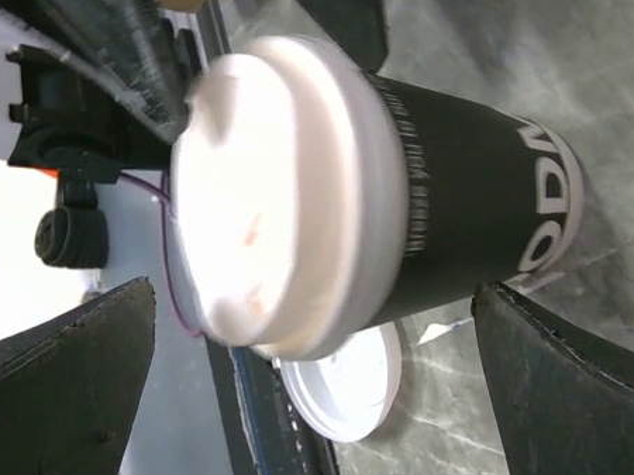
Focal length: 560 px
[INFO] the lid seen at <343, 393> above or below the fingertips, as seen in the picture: below
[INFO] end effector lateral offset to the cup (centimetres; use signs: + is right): 0.8
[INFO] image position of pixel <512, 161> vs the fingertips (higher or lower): higher
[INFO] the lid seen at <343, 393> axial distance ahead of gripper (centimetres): 4.3
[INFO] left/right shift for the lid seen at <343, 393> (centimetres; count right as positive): 0.9
